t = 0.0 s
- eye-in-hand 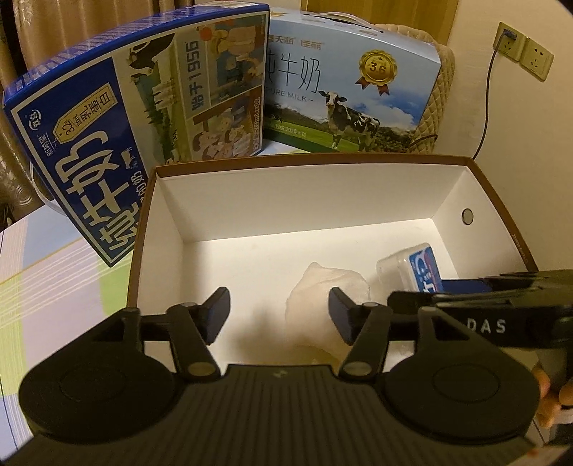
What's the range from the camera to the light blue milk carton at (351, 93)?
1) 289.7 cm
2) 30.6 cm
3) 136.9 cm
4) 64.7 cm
2
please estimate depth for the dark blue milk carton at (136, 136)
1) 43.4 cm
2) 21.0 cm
2
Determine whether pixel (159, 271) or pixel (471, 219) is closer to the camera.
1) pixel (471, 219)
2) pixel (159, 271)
2
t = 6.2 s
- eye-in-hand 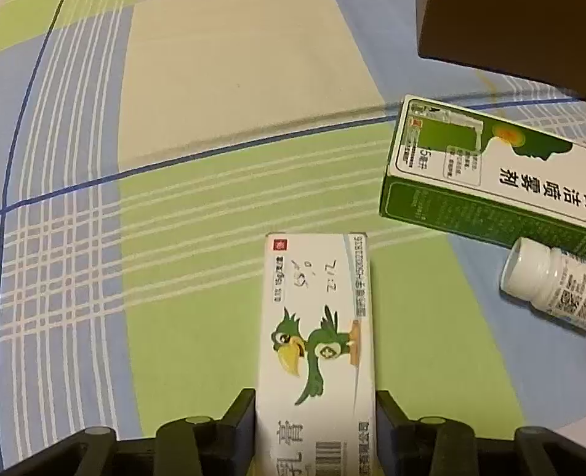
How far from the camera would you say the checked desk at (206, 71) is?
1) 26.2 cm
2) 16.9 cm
1
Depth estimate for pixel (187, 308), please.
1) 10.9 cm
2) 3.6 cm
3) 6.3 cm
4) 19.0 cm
4
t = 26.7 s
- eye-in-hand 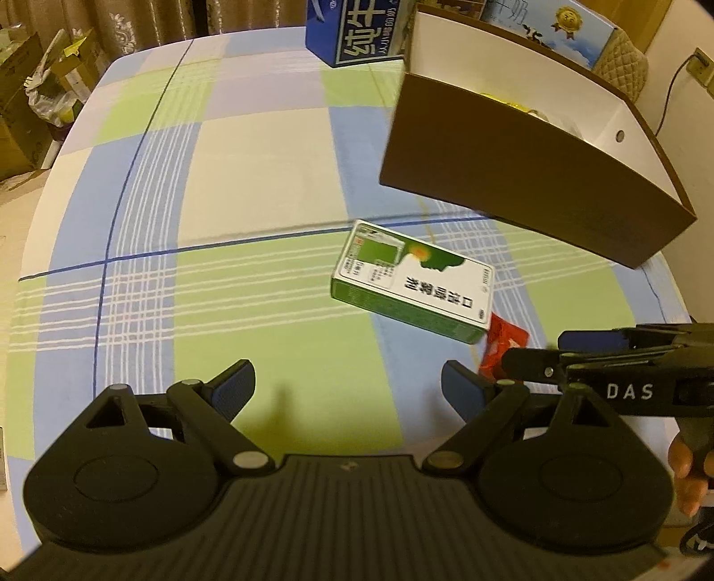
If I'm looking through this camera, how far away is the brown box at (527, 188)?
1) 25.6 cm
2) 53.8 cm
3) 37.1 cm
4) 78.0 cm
1
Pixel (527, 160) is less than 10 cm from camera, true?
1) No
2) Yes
1
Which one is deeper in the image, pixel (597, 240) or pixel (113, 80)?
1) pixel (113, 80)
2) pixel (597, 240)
1
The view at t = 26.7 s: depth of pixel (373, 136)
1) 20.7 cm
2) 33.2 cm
2
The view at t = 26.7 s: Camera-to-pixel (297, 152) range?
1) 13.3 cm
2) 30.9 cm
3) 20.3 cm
2
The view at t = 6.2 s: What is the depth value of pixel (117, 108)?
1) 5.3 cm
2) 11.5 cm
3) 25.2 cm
3
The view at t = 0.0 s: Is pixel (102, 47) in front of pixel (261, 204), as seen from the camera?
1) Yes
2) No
1
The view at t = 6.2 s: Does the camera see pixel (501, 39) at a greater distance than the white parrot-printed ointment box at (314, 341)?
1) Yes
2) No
1
